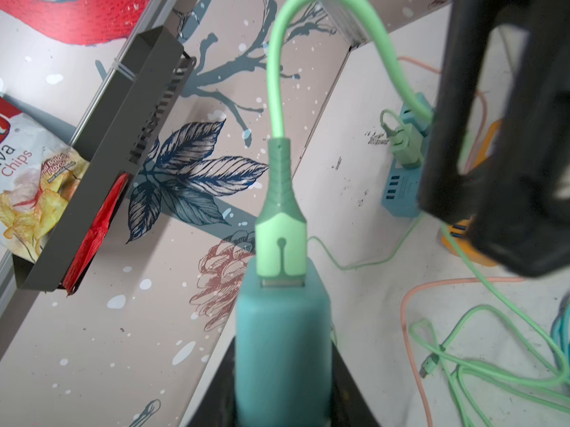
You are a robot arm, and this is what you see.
[request] Does the surface at (496, 397) appear deeper in the image than the surface at (40, 410)? True or false?
[reply] False.
[request] Does the surface at (387, 278) appear deeper in the image than the surface at (219, 388)? True or false?
[reply] True.
[request] Does the surface at (458, 48) appear deeper in the image than the surface at (72, 28)? True or false?
[reply] False.
[request] What's the depth of the surface at (376, 124) in this frame (cm)? A rough figure will do. Write numbers in words.
[reply] Forty-nine centimetres.
[request] Quick check: how far is the surface at (496, 397) from the surface at (458, 48) (cm)? A rough figure will do. Write numbers in words.
[reply] Twenty-nine centimetres.
[request] What's the straight distance from the surface at (40, 410) over to the surface at (376, 124) (cm)? A rough figure will do. Write numbers in words.
[reply] Eighty-five centimetres.
